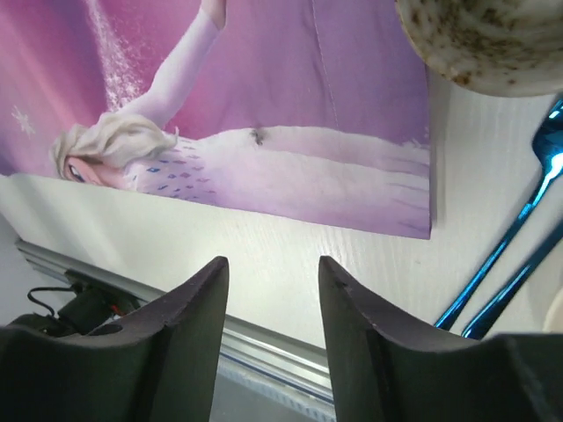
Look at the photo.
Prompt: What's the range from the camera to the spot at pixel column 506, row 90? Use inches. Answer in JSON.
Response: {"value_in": 4.1}

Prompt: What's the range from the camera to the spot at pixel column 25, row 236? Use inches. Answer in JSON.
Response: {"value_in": 25.1}

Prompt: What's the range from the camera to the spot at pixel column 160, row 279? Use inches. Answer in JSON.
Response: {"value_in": 16.7}

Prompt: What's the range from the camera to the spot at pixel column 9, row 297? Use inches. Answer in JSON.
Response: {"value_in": 28.7}

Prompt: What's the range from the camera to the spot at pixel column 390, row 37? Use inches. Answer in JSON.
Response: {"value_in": 5.5}

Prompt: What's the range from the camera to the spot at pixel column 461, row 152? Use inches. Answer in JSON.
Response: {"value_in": 6.1}

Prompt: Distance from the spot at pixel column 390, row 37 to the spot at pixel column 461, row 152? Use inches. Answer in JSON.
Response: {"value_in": 2.3}

